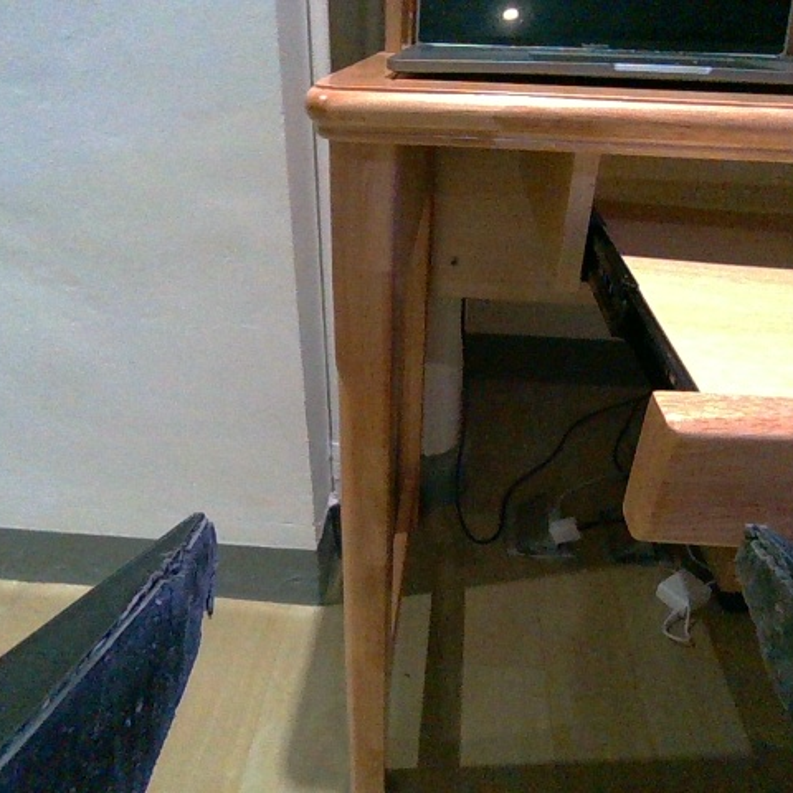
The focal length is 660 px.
Is the gap between the fingertips and the desk leg located at (379,182) smaller than 6 inches?
no
